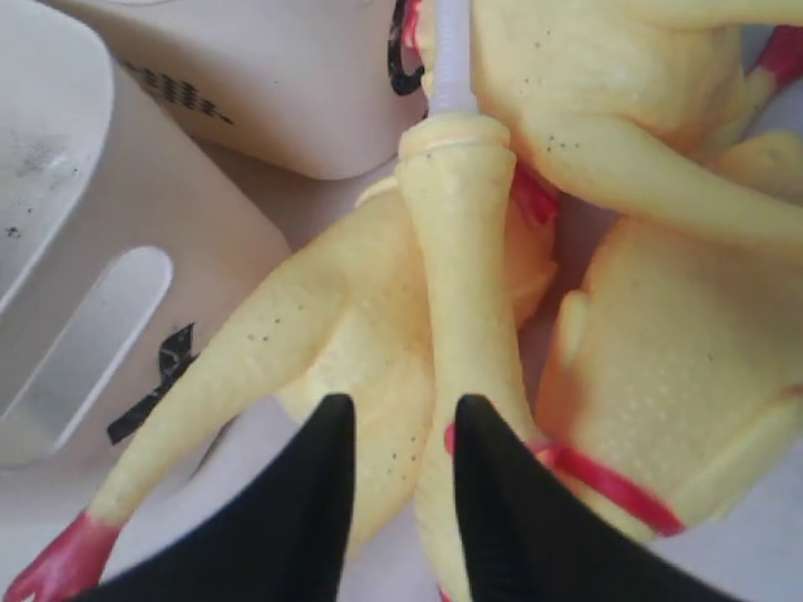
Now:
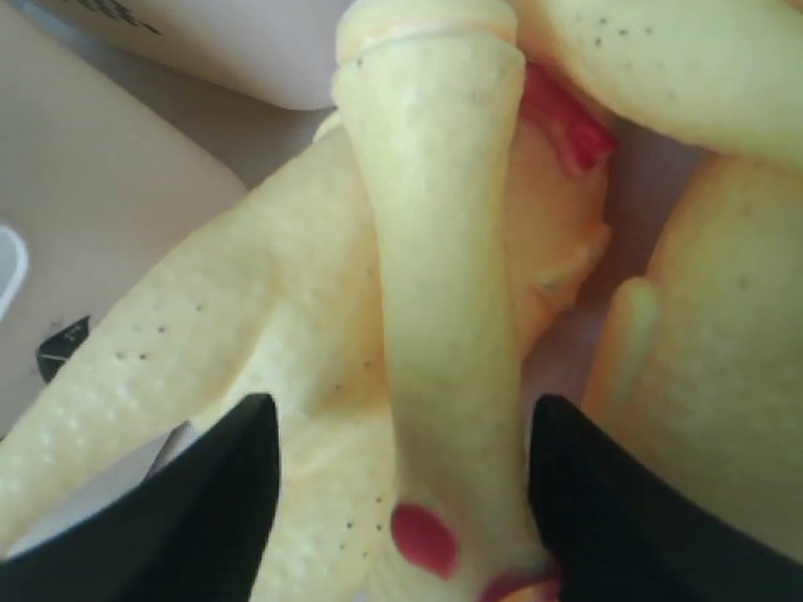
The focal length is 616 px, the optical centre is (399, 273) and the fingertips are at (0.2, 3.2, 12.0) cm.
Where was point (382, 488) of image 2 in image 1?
[415, 431]
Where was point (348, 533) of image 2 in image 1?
[393, 462]
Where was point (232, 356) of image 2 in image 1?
[320, 341]
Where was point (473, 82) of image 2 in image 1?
[494, 172]
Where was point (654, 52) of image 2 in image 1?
[580, 157]
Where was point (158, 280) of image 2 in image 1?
[271, 289]
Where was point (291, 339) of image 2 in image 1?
[356, 330]
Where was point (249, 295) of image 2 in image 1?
[331, 300]
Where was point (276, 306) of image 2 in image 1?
[347, 308]
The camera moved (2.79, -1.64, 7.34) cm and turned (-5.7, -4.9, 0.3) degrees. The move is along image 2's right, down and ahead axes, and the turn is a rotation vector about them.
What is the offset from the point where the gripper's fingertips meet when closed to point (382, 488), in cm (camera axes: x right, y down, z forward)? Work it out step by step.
In image 1: (415, 431)
Lens distortion: small
With the camera's turn undone = (415, 431) rotated by (5.7, 4.9, -0.3) degrees = (468, 368)
Parallax in y = 368 - 488 = -120 px
Pixels from centre = 368 - 273 = 95 px
Depth = (focal length * move down - pixels from centre * move ahead) / parallax = (616 * (-1.64) - 95 * 7.34) / (-120) = (-1010.24 - 697.3) / (-120) = -1707.54 / (-120) = 14.2 cm
Right of the camera = (x - centre x) * depth / focal length = (382 - 399) * 14.2 / 616 = -0.4 cm
Down from the camera = (y - centre y) * depth / focal length = (488 - 273) * 14.2 / 616 = 5.0 cm
From the fingertips = (right, down, depth) - fingertips = (-0.4, 5.0, 14.2) - (0.2, 3.2, 12.0) = (-0.6, 1.8, 2.2) cm
Between the fingers? no
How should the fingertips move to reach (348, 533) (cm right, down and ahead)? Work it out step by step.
In image 1: (393, 462)
Lens distortion: small
With the camera's turn undone = (393, 462) rotated by (5.7, 4.9, -0.3) degrees = (446, 397)
Parallax in y = 397 - 533 = -136 px
Pixels from centre = 397 - 273 = 124 px
Depth = (focal length * move down - pixels from centre * move ahead) / parallax = (616 * (-1.64) - 124 * 7.34) / (-136) = (-1010.24 - 910.16) / (-136) = -1920.4 / (-136) = 14.1 cm
Right of the camera = (x - centre x) * depth / focal length = (348 - 399) * 14.1 / 616 = -1.2 cm
Down from the camera = (y - centre y) * depth / focal length = (533 - 273) * 14.1 / 616 = 6.0 cm
From the fingertips = (right, down, depth) - fingertips = (-1.2, 6.0, 14.1) - (0.2, 3.2, 12.0) = (-1.4, 2.8, 2.1) cm
Between the fingers? no
